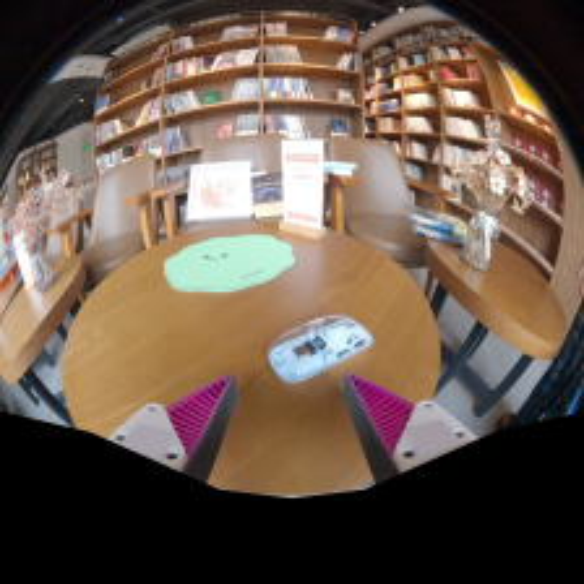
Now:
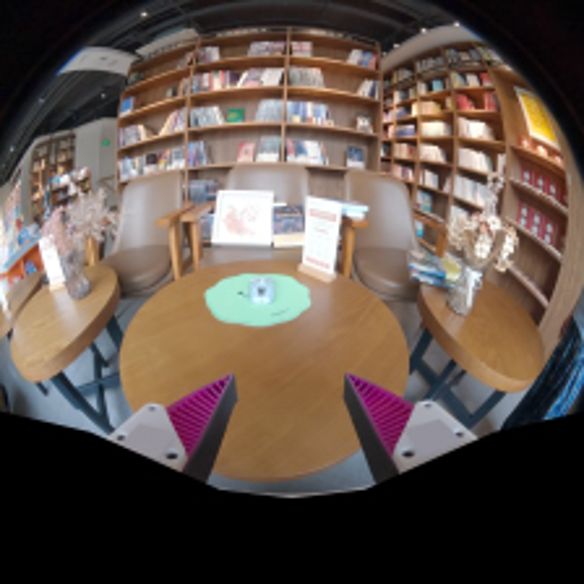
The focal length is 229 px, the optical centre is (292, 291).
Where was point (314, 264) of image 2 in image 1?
[297, 220]
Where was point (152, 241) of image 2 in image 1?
[127, 228]
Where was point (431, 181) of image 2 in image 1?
[419, 152]
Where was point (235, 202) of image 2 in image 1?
[211, 175]
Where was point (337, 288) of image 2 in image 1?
[328, 243]
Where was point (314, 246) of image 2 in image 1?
[295, 197]
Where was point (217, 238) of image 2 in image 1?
[192, 214]
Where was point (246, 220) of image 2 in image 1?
[223, 193]
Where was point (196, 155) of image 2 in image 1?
[173, 140]
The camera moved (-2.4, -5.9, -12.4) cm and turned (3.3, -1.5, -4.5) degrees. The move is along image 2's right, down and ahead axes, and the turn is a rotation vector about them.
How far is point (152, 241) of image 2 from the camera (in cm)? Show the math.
Same point in image 1: (127, 228)
Lens distortion: too large to triangulate
Depth ~ 111.6 cm
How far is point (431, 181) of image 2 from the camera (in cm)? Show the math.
Same point in image 1: (419, 152)
Lens distortion: too large to triangulate
Depth ~ 234.5 cm
